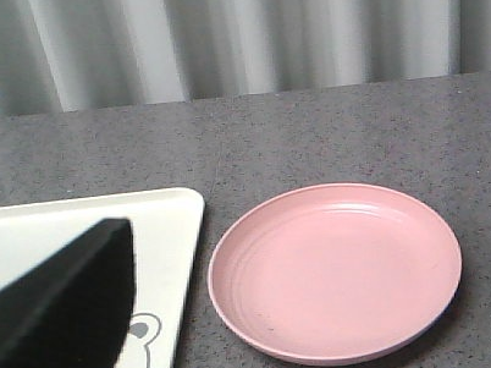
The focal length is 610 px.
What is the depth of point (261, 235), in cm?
52.6
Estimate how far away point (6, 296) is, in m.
0.085
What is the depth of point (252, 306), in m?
0.463
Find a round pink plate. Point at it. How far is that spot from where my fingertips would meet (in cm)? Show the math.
Where the fingertips would meet: pixel (322, 266), depth ~ 12.0 cm
Round pink plate: pixel (335, 273), depth ~ 49.0 cm
Forward = object depth - fingertip depth = 49.0 - 12.0 = 37.0 cm
Right of the fingertips ~ 1.0 cm
Down from the fingertips ~ 9.8 cm
Total distance = sqrt(forward**2 + right**2 + down**2) = sqrt(37.0**2 + 1.0**2 + 9.8**2) = 38.3 cm
